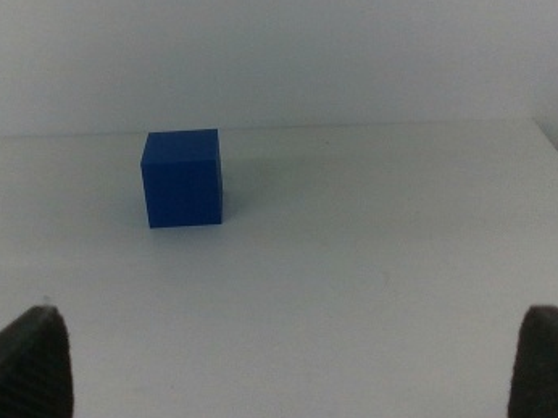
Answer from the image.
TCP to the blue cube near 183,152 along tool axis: 14.5 in
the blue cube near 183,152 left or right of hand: Left
